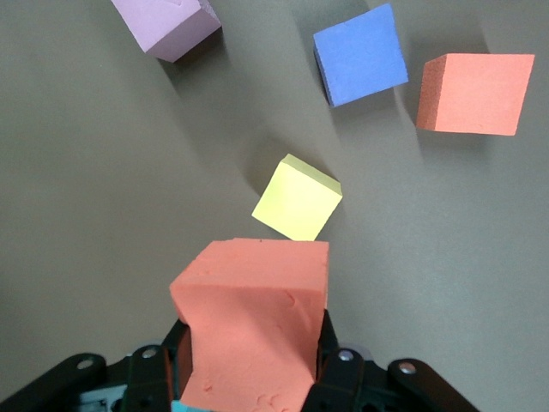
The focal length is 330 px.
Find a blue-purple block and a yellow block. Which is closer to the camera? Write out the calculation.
Blue-purple block: at (357, 51), depth ≈ 26.2 cm
Yellow block: at (296, 205), depth ≈ 30.4 cm
Compare the depths: 26.2 < 30.4
Closer: blue-purple block
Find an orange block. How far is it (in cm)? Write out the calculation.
Position in the image: (473, 93)
Opposite edges: (472, 132), (477, 54)
Apparent size = √((477 - 472)² + (132 - 54)²) = 78 px
Physical size ≈ 5.8 cm
Distance = focal length · physical size / apparent size = 330 · 5.8 / 78 = 24.5 cm
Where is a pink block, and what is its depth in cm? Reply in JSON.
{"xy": [166, 27], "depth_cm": 27.4}
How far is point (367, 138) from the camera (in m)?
0.336
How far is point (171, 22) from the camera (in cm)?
27.2
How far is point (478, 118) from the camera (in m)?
0.263
